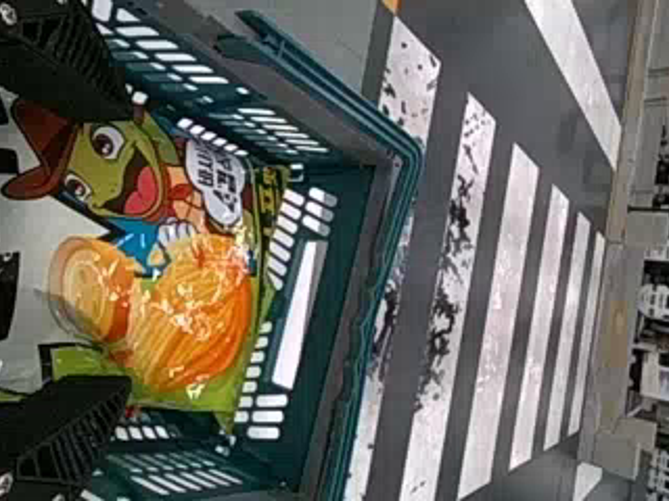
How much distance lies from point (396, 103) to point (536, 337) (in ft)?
8.500

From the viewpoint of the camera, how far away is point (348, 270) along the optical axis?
0.819 ft

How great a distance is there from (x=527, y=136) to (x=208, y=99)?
327.3 centimetres

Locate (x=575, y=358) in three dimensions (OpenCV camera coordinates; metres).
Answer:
(2.460, 1.105, 4.818)

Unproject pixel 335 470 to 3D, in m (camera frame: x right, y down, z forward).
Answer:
(0.000, 0.106, 0.217)

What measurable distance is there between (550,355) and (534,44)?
2.542 m

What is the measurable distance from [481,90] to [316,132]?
2527 mm

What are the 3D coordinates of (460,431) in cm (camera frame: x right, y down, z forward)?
(73.1, 105.8, 270.3)

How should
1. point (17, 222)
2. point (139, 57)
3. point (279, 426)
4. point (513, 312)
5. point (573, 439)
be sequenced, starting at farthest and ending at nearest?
point (573, 439)
point (513, 312)
point (279, 426)
point (139, 57)
point (17, 222)

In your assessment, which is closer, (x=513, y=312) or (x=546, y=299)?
(x=513, y=312)

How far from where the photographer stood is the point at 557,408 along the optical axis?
439.9 centimetres

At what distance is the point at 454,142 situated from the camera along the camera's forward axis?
230.5 cm

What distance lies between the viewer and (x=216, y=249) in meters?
0.209

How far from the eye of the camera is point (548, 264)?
12.325 ft

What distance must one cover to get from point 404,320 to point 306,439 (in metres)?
1.894

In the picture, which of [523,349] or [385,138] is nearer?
[385,138]

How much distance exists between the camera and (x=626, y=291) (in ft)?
19.093

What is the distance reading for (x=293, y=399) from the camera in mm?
246

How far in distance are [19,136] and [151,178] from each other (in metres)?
0.050

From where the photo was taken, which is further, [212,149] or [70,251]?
[212,149]

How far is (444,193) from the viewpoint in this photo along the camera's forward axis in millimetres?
2267

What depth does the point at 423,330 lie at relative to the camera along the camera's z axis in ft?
7.335

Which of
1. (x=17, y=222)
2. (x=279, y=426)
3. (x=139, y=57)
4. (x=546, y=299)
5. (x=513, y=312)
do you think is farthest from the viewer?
(x=546, y=299)
